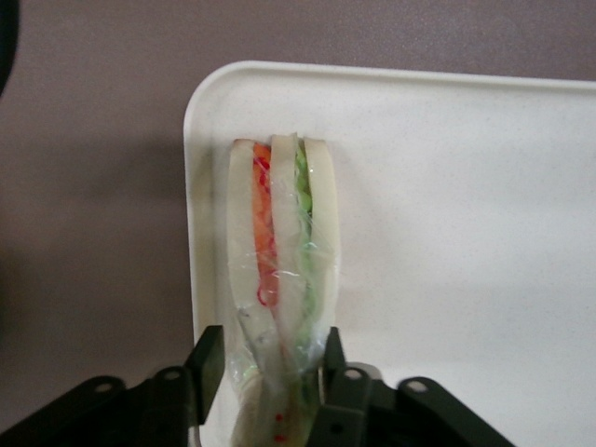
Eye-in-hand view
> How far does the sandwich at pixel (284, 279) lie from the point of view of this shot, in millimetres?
Roughly 138 mm
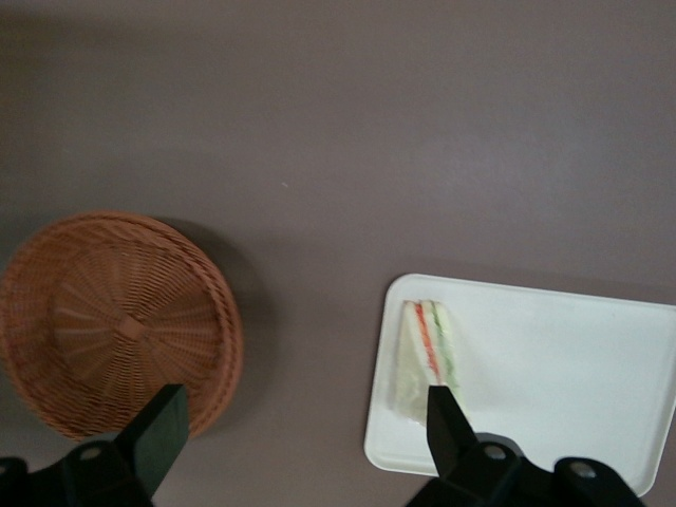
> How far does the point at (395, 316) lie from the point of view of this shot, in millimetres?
Roughly 506 mm
